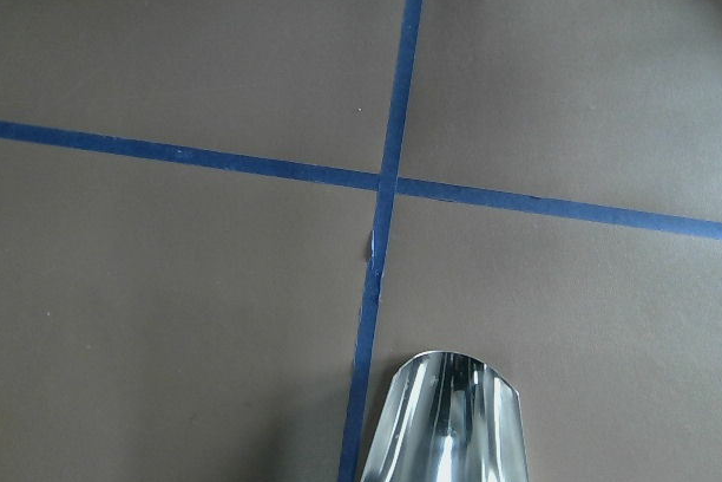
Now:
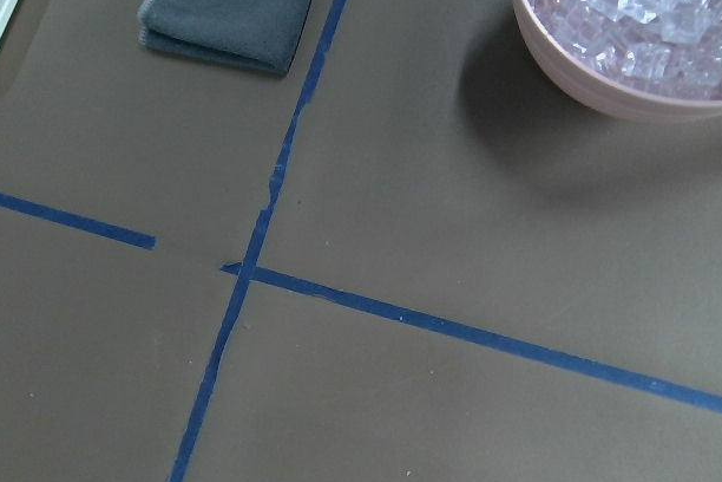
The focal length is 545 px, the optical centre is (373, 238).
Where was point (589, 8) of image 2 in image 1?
out of view
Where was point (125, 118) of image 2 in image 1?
out of view
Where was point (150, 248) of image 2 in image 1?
out of view
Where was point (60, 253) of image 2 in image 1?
out of view
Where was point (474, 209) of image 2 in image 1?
out of view
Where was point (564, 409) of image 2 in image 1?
[87, 192]
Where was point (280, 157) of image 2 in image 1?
out of view
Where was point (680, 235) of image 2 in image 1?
out of view
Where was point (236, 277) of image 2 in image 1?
out of view
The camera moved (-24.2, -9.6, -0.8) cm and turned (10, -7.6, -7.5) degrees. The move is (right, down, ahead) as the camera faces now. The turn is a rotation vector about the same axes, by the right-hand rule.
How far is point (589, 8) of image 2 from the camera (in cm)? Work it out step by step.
Match in image 1: out of view, so can't triangulate
Estimated depth ≈ 33.7 cm
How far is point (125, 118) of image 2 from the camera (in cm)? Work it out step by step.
Match in image 1: out of view, so can't triangulate
Estimated depth ≈ 41.4 cm
